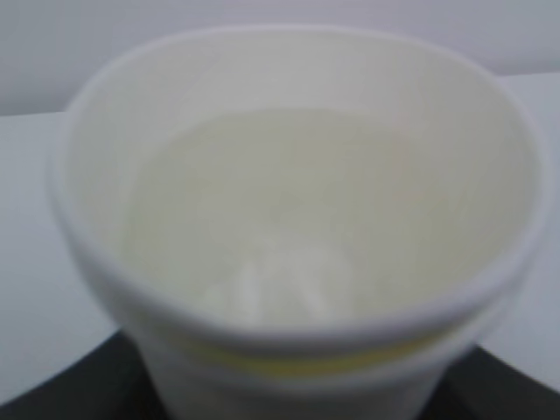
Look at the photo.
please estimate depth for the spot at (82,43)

290 millimetres or so.

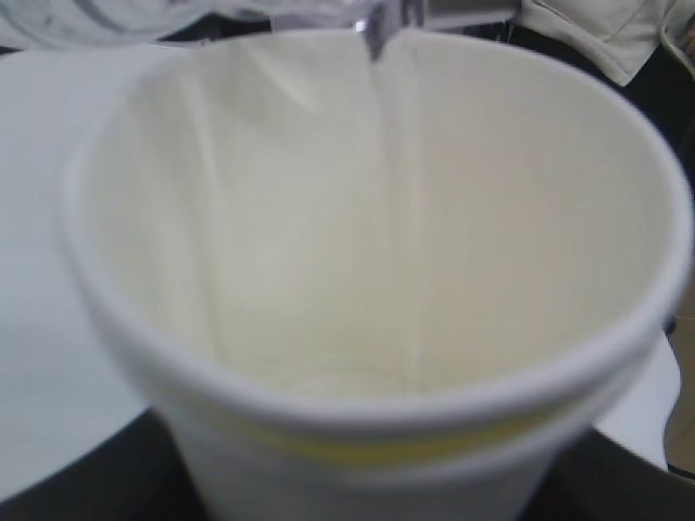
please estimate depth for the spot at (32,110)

477 millimetres or so.

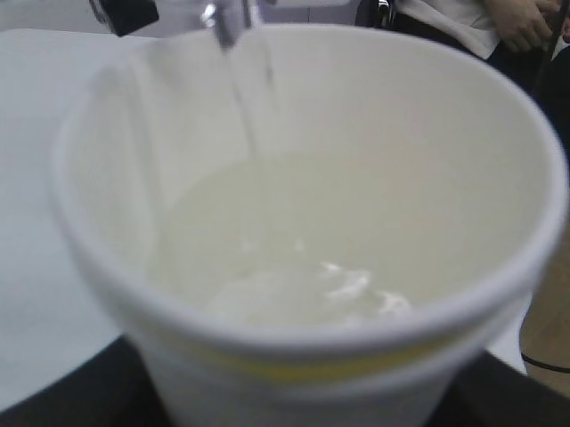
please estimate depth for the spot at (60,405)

66 millimetres or so.

